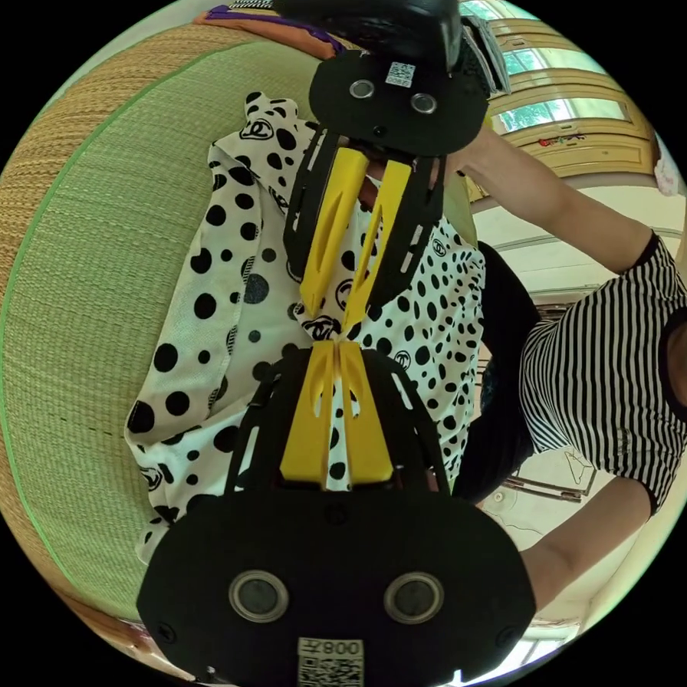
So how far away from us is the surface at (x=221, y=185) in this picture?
15.1 cm
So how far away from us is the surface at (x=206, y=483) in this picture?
13.3 cm
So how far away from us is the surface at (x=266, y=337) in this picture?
18.8 cm
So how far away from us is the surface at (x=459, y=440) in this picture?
39.4 cm
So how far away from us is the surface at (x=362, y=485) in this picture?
6.1 cm
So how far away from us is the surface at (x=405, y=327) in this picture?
30.1 cm
